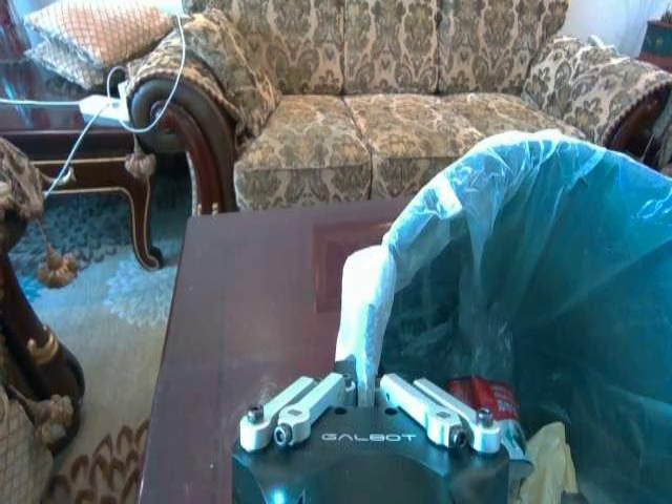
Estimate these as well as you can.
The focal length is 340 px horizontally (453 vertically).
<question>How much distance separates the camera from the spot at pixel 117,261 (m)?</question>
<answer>It's roughly 1.46 m from the lens.</answer>
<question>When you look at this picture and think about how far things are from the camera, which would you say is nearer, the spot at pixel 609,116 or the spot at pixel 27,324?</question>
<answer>The spot at pixel 27,324, it seems.</answer>
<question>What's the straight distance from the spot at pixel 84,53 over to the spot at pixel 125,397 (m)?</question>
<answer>roughly 0.98 m</answer>
